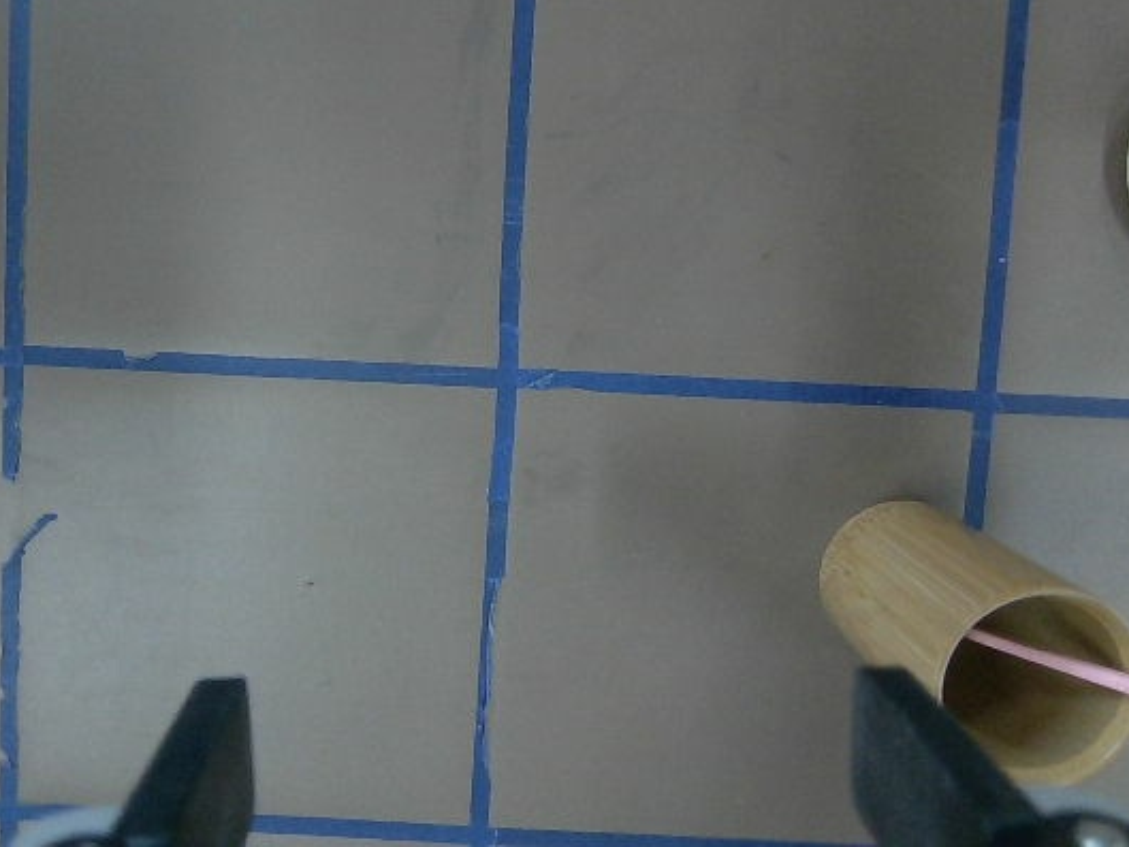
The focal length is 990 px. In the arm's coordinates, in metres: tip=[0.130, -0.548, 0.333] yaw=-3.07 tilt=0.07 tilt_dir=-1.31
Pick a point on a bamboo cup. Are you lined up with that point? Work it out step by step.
Bamboo cup: pixel (910, 579)
Going straight down, the gripper lands at: (508, 433)
Gap right in the picture ≈ 0.168 m
Gap up in the picture ≈ -0.055 m
Picture right, in the arm's axes = (cos(yaw), sin(yaw)) = (cos(-3.07), sin(-3.07)) = (-0.997, -0.072)
Picture up, in the arm's axes = (-sin(yaw), cos(yaw)) = (0.072, -0.997)
Move = gap right × picture right + gap up × picture up = 0.168 × (-0.997, -0.072) + (-0.055) × (0.072, -0.997) = (-0.171, 0.043) m
Target = tip + move = (0.130, -0.548) + (-0.171, 0.043) = (-0.041, -0.505) m
Distance to move = √((-0.171)² + 0.043²) = 0.176 m
Lined up (within 0.02 m)? 0.176 ≥ 0.02, so no
